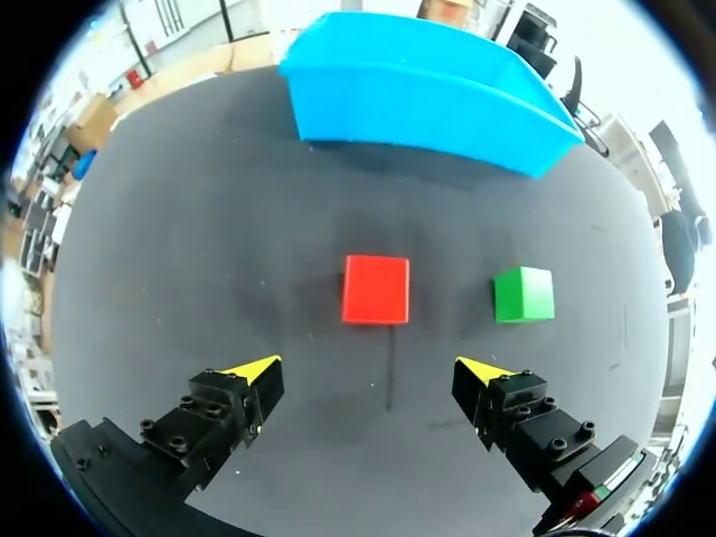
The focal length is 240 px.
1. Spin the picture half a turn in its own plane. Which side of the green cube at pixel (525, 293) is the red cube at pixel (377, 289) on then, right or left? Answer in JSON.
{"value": "right"}
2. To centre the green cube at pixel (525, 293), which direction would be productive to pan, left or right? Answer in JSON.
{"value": "right"}
